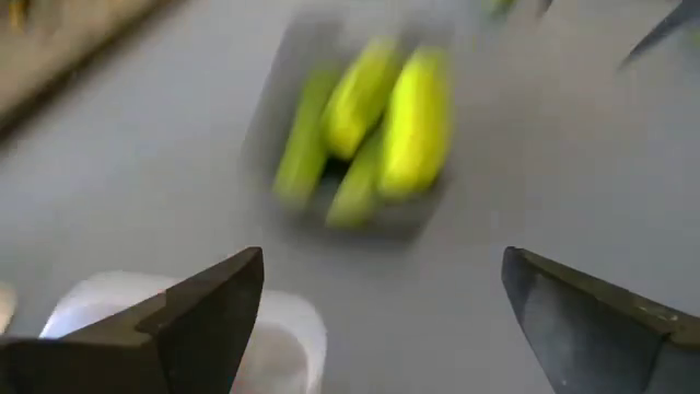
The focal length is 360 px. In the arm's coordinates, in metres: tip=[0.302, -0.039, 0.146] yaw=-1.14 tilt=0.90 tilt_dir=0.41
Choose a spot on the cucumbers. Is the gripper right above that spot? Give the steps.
Cucumbers: at (357, 188)
Going straight down, the gripper lands at: (363, 349)
Offset right in the picture ~ -0.005 m
Offset up in the picture ~ 0.098 m
Picture right, in the arm's axes = (cos(yaw), sin(yaw)) = (cos(-1.14), sin(-1.14)) = (0.418, -0.909)
Picture up, in the arm's axes = (-sin(yaw), cos(yaw)) = (0.909, 0.418)
Move = offset right * picture right + offset up * picture up = -0.005 * (0.418, -0.909) + 0.098 * (0.909, 0.418) = (0.087, 0.046) m
New position = tip + move = (0.302, -0.039) + (0.087, 0.046) = (0.389, 0.007) m
Distance to move = sqrt(0.087**2 + 0.046**2) = 0.098 m
Lined up (within 0.02 m)? 0.098 >= 0.02, so no
